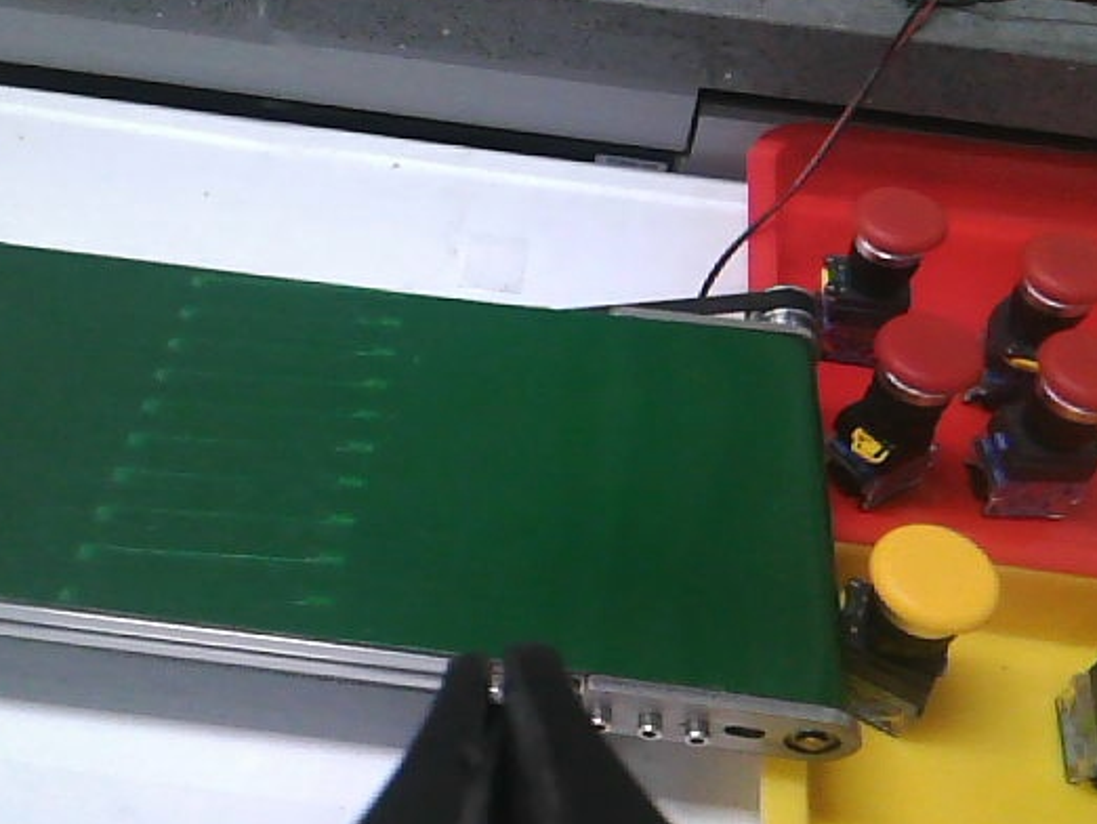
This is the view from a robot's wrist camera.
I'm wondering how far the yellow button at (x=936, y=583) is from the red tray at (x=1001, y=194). That's roughly 30.2 cm.
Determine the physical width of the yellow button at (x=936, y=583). I'd put it at 3.7 cm.
